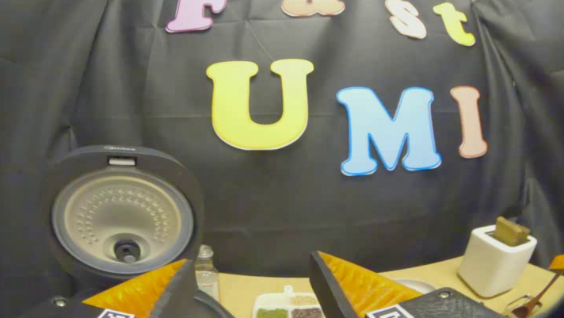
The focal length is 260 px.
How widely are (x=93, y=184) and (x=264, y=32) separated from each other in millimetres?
838

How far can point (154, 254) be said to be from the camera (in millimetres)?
361

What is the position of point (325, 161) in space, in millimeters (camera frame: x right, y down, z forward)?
(140, 10, 808)

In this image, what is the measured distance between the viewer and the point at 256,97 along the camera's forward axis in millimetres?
819

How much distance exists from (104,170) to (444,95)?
3.457 ft

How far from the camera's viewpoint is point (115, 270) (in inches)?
12.43

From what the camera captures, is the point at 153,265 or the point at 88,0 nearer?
the point at 153,265

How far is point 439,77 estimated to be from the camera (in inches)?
31.83

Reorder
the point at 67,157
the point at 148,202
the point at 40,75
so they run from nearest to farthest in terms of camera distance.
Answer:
the point at 67,157 < the point at 148,202 < the point at 40,75

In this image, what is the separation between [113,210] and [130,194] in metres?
0.042

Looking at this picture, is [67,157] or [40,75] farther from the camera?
[40,75]

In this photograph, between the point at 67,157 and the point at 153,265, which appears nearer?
the point at 67,157

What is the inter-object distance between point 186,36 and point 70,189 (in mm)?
833

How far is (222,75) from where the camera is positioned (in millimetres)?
809

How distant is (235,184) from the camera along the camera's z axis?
800 mm

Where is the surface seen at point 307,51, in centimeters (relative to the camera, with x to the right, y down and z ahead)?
(10.1, -43.0, 82.8)

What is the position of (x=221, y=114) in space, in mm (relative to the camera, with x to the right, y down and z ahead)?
(-198, -164, 798)

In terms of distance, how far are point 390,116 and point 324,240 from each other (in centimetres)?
52.4

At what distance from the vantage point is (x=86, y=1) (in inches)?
26.18

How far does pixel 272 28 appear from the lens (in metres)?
0.840

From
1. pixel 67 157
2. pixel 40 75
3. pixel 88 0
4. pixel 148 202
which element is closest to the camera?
pixel 67 157

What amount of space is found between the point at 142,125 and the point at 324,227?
741 mm

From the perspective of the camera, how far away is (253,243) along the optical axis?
804 millimetres
